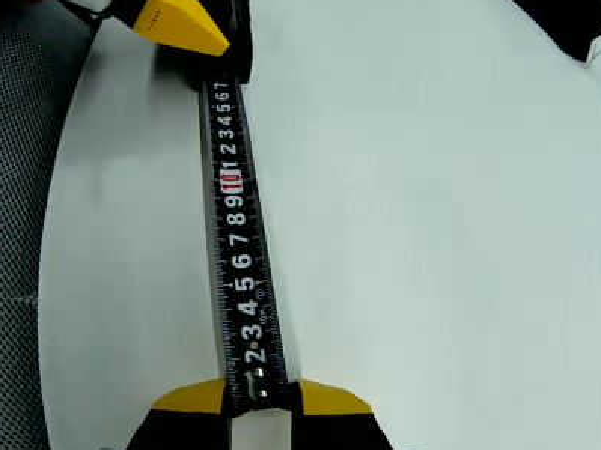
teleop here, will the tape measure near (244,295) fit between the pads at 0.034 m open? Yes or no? yes
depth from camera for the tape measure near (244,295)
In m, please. ~0.119 m
